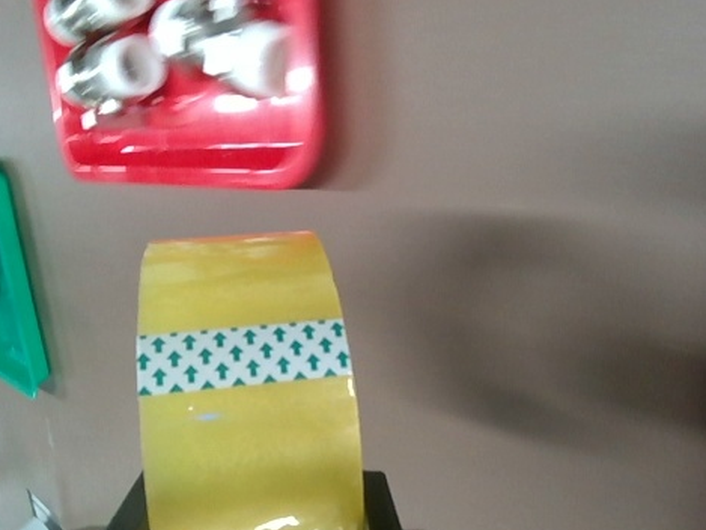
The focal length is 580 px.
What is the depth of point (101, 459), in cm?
76.5
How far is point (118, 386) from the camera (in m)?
0.67
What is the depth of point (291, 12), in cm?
31.6
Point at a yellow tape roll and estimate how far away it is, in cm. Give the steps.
Pixel: (247, 399)
Opposite edges: (142, 432), (357, 417)
Size in pixels = √((357 − 142)² + (432 − 417)²) = 216 px
Actual size ≈ 4.6 cm
Distance from the camera = focal length × actual size / size in pixels = 580 × 4.6 / 216 = 12.4 cm
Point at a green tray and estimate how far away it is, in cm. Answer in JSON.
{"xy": [3, 325], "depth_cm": 90.2}
